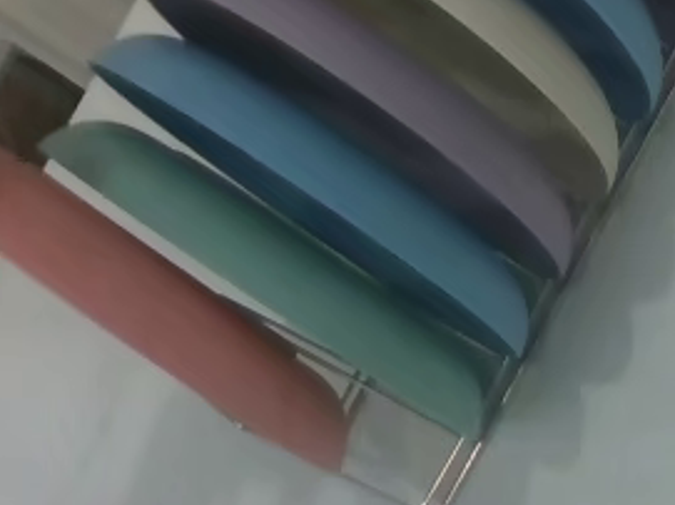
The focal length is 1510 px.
Need to know the nearer one: point column 357, row 337 or point column 661, row 108.
The nearer one is point column 357, row 337.

Could you estimate how far point column 267, row 232 is from the camera? A rough figure will do.
510 millimeters from the camera.

What distance separates point column 357, row 337 from point column 591, row 78? A rough figure will do.
roughly 128 millimeters

What's the depth of point column 591, row 78 in this frame? A rough figure will do.
About 541 millimeters from the camera.

What's the camera's distance to point column 599, row 33? A rough figure will do.
It's 530 millimeters away.

Please estimate how far point column 462, row 192 lies from point column 599, row 33. A rough figure will do.
Around 74 millimeters, point to point.

